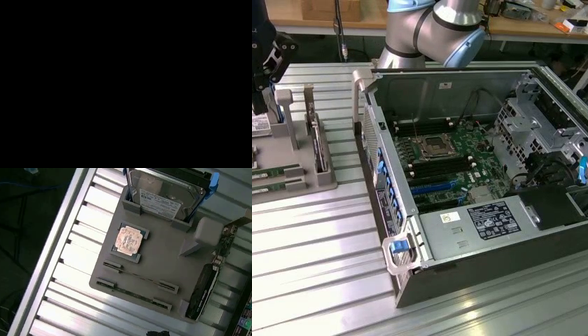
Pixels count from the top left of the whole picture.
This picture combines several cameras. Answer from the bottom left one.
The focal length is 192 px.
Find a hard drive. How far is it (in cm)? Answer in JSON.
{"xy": [160, 202], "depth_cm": 28.1}
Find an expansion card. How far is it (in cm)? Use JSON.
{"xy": [202, 290], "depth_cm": 29.4}
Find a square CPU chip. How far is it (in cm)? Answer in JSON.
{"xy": [128, 239], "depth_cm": 34.5}
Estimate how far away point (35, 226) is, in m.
1.157
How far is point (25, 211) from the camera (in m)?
1.158
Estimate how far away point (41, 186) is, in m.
1.167
